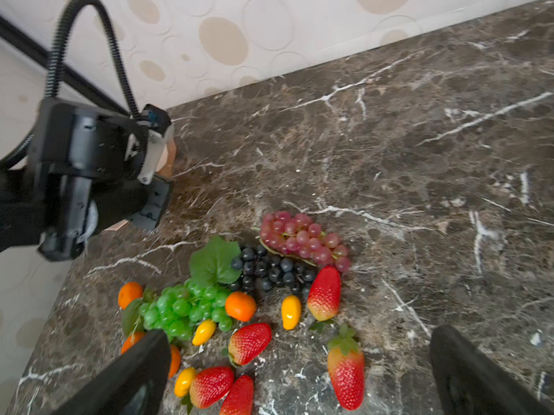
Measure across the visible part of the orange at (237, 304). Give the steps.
True span ≈ 4.2 cm
Opposite edges: (226, 299), (254, 313)
Apparent span = √((254 - 226)² + (313 - 299)²) = 31 px
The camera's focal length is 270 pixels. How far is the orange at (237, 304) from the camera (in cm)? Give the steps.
Depth = focal length · true span / apparent span = 270 · 4.2 / 31 = 36.6 cm
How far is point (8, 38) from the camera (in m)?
0.597
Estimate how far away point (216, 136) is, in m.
0.608
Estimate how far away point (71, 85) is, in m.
0.701
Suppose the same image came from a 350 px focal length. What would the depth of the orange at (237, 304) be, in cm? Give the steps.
Depth = focal length · true span / apparent span = 350 · 4.2 / 31 = 47.4 cm
